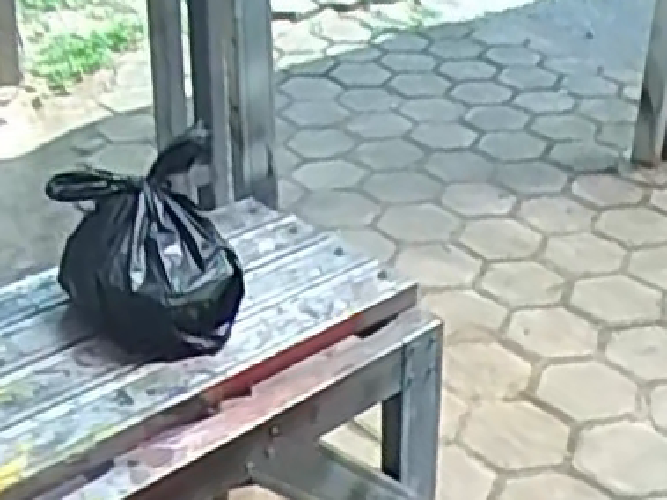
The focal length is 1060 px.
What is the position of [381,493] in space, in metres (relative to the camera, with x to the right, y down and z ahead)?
(0.059, 0.304, 1.321)

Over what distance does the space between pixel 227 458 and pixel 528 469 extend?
814mm

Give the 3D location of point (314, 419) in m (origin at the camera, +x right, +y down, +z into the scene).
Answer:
(-0.022, 0.192, 1.200)

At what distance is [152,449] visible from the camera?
3.541 feet

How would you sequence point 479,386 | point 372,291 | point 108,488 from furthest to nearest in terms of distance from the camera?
1. point 479,386
2. point 372,291
3. point 108,488

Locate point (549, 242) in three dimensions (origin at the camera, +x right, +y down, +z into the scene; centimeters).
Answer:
(51.1, -1.9, 248.0)

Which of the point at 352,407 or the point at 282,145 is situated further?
the point at 282,145

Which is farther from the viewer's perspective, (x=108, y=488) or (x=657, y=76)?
(x=657, y=76)

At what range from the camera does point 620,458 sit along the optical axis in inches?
71.73

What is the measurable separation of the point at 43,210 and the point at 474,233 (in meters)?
1.06

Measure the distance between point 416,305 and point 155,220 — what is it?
0.33 meters

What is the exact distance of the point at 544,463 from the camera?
178.3 centimetres

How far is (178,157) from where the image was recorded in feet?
4.15

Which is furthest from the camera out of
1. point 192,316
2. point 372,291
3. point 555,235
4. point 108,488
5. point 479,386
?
point 555,235

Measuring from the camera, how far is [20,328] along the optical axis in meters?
1.28

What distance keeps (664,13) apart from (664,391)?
1.15 metres

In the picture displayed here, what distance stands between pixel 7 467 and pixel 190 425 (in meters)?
0.18

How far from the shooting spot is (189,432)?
1.11 meters

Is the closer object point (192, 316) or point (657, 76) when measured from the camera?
point (192, 316)

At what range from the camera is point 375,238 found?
8.497 ft

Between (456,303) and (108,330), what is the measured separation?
118.1 cm

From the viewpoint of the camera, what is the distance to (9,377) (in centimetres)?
116.8

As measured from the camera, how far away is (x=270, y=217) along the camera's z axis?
1.50 metres
